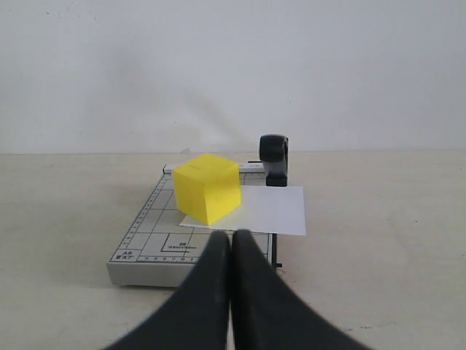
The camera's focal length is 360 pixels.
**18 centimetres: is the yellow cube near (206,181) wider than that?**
no

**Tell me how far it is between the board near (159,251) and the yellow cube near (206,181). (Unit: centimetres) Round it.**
9

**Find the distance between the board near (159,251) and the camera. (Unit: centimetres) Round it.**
40

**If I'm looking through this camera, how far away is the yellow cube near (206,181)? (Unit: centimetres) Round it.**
41

